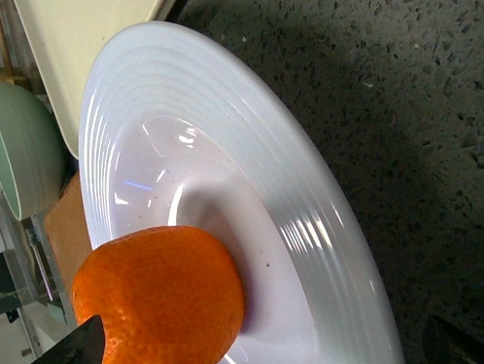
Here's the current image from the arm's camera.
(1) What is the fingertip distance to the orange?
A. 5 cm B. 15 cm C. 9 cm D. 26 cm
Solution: A
